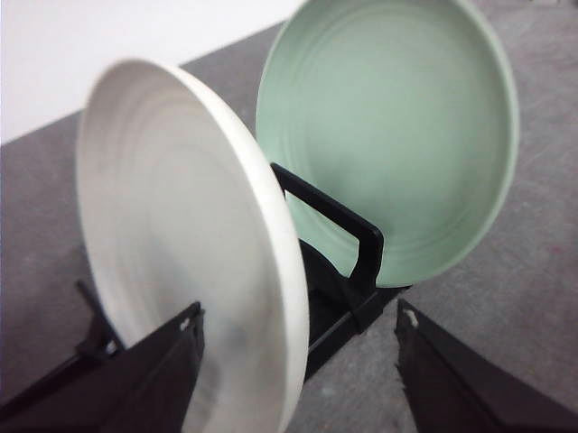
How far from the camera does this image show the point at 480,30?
0.21 m

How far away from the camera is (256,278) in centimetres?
19.0

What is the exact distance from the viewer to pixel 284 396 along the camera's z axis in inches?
6.29

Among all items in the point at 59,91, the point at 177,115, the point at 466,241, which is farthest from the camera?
the point at 59,91

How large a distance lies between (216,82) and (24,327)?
383 mm

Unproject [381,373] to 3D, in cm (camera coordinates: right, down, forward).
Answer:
(5.2, 10.3, 26.8)

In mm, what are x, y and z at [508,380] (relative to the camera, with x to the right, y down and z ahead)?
(42, 33, 84)

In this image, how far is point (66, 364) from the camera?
0.895 ft

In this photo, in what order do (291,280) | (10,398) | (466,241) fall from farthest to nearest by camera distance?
(10,398) > (466,241) > (291,280)

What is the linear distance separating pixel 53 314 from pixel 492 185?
0.33 metres

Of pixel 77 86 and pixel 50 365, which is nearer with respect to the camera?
pixel 50 365

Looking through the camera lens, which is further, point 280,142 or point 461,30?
point 280,142

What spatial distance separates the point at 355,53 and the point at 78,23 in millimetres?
386

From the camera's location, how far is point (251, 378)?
0.653ft

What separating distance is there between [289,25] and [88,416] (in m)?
0.29

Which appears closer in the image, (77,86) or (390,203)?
(390,203)

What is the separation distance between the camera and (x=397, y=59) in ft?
0.88

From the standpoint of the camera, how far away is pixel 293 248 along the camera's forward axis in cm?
14.0

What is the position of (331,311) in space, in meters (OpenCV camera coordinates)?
(0.021, 0.065, 0.278)

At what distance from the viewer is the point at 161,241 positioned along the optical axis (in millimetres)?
253

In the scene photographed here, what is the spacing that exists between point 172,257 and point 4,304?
0.19m

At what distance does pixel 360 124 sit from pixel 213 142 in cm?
14.1

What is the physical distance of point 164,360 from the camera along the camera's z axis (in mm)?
93
